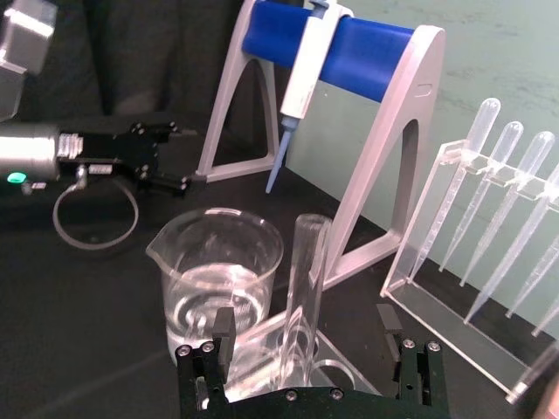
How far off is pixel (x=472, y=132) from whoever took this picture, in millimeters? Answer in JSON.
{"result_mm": 299}
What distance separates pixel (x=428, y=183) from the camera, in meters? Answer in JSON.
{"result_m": 0.322}
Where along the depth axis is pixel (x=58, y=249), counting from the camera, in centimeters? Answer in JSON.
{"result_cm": 40.7}
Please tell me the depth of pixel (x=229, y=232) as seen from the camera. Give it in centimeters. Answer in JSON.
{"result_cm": 30.7}
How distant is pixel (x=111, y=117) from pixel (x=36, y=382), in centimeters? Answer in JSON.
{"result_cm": 61.4}
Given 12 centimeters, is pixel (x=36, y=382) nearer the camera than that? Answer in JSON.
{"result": false}
